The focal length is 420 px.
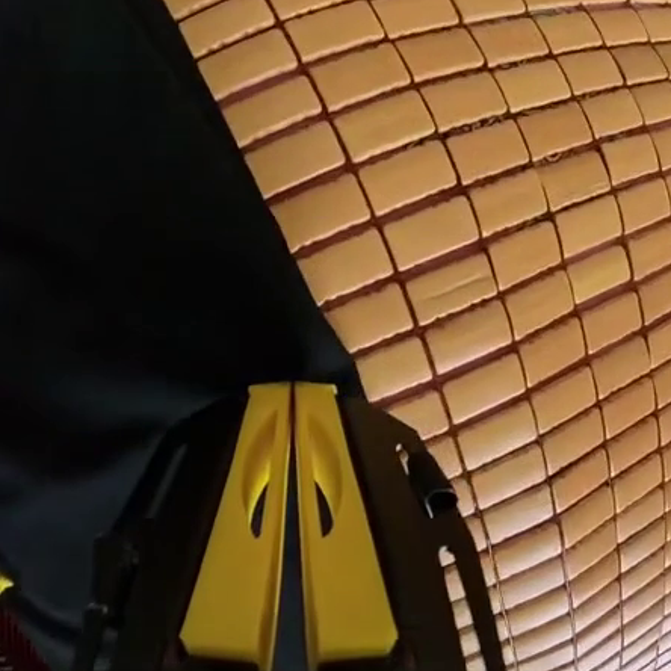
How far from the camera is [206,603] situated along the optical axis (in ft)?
0.189

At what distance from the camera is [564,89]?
13.2 centimetres

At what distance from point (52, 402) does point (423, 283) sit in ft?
0.446

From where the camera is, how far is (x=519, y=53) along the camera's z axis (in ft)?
0.421

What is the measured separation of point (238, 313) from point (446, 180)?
8.0cm

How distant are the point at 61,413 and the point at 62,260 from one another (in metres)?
0.055

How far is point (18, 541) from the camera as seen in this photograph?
13.3 cm

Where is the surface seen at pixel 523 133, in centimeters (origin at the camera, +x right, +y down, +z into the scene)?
(6.5, -7.0, 13.3)

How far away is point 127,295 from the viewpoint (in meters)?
0.130

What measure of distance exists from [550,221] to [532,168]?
0.019 metres

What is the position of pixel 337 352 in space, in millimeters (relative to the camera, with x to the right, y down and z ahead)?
(1, 5, 136)

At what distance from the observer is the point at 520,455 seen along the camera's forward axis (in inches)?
5.86

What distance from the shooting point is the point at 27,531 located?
133 mm

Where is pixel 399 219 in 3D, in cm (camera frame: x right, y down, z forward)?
(2.1, -3.7, 13.3)

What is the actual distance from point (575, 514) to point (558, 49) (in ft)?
0.598

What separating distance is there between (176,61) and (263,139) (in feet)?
0.140

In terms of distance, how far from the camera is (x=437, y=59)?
12.7 centimetres

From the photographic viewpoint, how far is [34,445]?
13.1 cm
